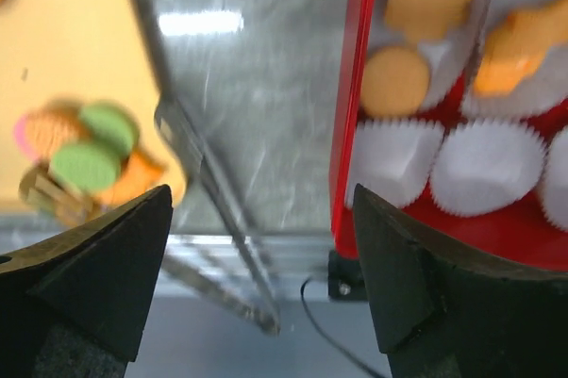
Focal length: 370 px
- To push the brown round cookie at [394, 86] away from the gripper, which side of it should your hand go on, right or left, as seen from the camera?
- left
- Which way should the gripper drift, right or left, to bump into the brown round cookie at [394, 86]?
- right
